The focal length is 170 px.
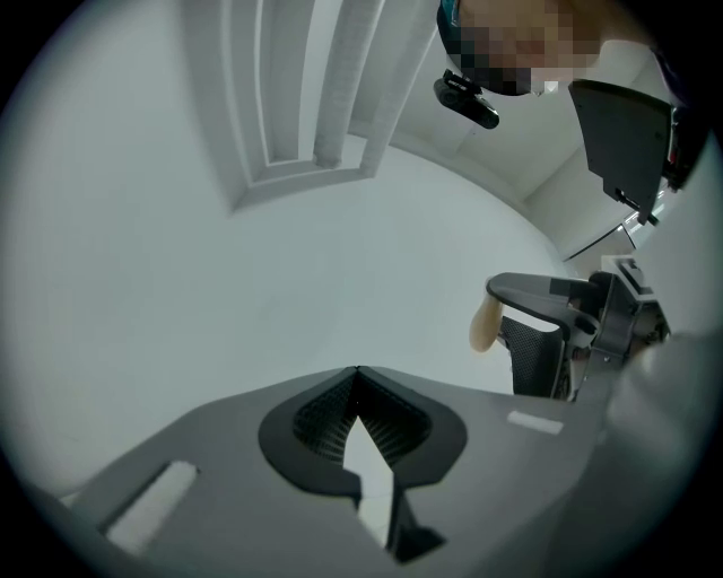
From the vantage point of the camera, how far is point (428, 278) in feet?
1.98

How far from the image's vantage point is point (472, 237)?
0.80 metres

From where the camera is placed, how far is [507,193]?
1833mm

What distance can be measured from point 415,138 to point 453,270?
1992 mm

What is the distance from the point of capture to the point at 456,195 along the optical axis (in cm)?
95.7

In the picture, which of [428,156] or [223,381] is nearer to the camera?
[223,381]

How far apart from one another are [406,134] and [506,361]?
2345 millimetres

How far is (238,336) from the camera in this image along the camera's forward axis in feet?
1.24

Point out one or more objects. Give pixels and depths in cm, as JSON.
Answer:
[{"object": "soap", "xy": [485, 327], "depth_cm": 14.7}]

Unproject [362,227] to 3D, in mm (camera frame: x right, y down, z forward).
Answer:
(2, -229, 622)

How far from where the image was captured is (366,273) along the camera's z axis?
0.55 metres

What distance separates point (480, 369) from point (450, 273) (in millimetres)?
386

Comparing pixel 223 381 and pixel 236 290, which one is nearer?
pixel 223 381

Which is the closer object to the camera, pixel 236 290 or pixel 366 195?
pixel 236 290

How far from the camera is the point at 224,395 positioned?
311 millimetres

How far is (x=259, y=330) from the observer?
1.315 ft

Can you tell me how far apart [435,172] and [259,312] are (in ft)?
4.43

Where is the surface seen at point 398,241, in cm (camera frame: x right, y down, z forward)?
(14.2, -18.3, 64.0)
